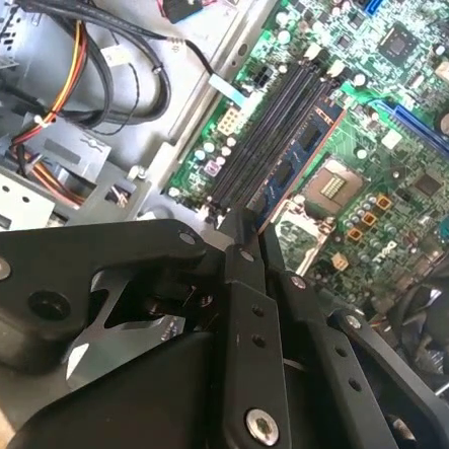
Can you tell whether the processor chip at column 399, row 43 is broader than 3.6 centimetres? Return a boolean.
False
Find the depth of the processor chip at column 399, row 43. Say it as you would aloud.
Twenty-nine centimetres
